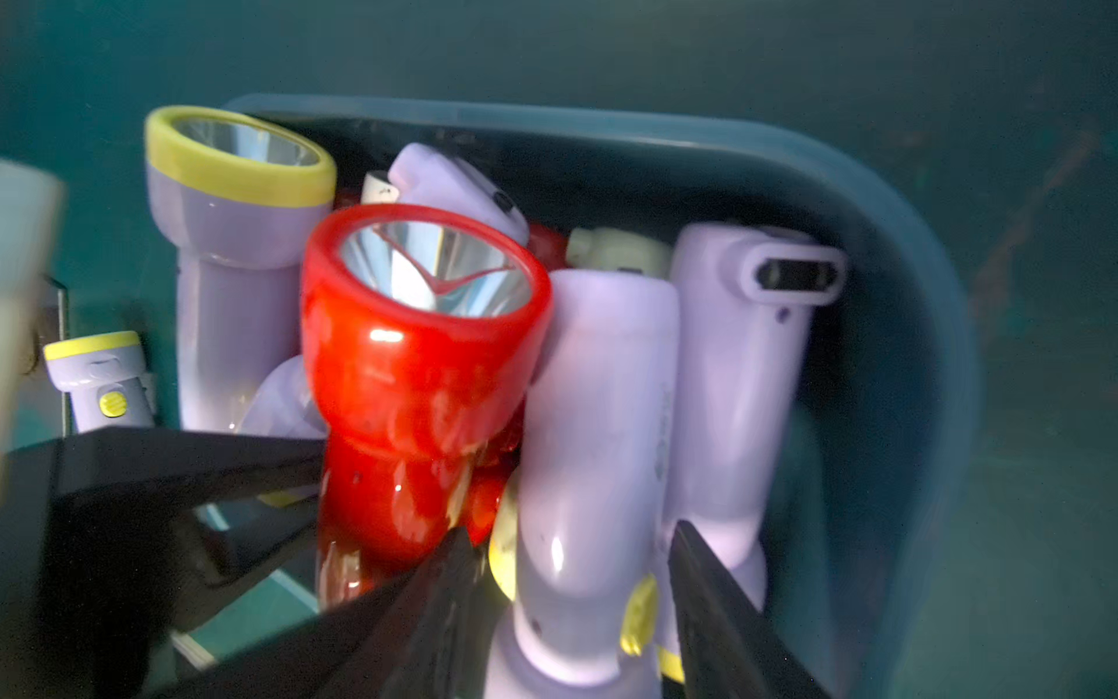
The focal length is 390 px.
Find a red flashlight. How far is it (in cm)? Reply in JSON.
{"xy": [390, 253], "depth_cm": 8.6}
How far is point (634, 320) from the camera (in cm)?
8.7
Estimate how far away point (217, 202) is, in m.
0.109
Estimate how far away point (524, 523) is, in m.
0.094
